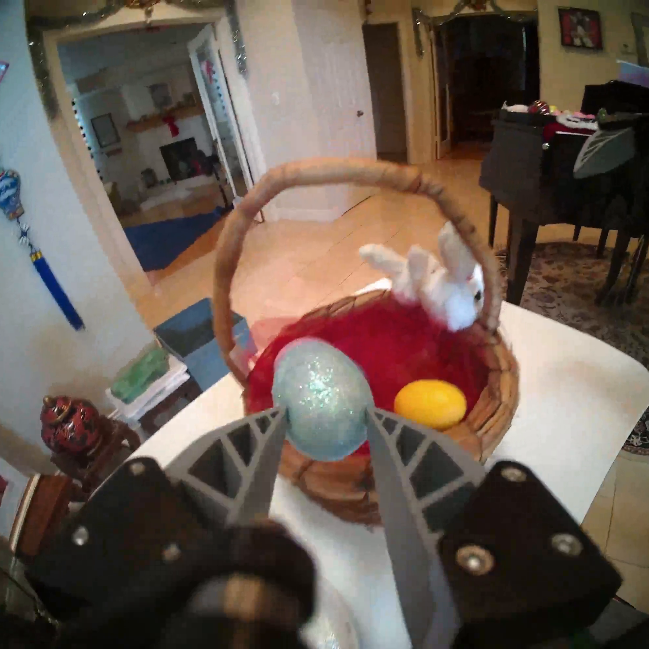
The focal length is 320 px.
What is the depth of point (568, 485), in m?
0.268
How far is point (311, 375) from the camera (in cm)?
13.3
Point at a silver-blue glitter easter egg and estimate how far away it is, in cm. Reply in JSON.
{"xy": [323, 391], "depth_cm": 12.9}
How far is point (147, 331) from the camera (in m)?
1.407
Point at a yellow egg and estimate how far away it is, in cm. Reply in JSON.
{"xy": [433, 404], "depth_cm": 21.9}
